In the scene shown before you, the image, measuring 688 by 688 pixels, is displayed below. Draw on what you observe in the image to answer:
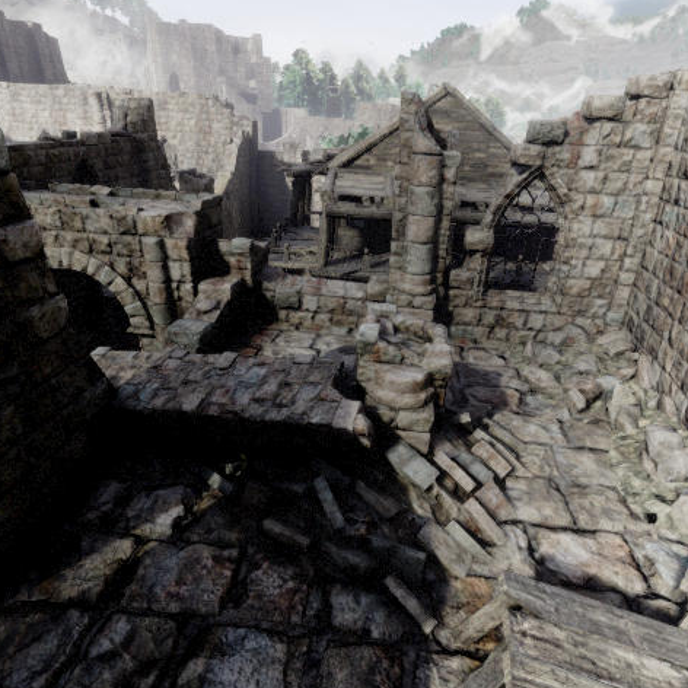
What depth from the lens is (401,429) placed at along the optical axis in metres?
6.46

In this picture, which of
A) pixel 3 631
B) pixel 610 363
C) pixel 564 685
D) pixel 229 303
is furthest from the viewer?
pixel 229 303

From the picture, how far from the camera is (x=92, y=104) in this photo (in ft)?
108

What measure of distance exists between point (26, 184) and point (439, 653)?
14258mm

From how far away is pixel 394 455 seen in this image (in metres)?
6.27

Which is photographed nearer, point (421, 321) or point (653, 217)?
point (421, 321)

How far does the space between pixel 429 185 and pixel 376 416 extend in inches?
228

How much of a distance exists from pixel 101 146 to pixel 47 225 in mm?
7140

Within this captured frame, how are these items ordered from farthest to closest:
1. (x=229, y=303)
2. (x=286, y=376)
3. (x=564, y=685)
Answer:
(x=229, y=303)
(x=286, y=376)
(x=564, y=685)

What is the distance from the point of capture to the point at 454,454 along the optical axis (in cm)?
671

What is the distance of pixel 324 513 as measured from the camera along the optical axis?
589 centimetres

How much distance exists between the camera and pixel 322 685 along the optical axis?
4318 mm

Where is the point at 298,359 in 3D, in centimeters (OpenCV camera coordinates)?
(-67, 23, 707)

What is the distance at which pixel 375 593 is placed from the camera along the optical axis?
5.18 meters

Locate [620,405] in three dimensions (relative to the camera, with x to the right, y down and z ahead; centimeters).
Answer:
(525, 118, 847)

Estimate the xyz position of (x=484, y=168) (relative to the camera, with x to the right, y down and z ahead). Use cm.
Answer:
(552, -685, 1800)

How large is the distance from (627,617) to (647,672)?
464mm

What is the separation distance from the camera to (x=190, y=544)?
5.86m

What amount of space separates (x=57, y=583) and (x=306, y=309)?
8013mm

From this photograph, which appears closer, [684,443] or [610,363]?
[684,443]

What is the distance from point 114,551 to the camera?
578 centimetres

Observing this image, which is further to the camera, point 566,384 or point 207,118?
point 207,118

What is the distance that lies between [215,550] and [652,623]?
4.83 m
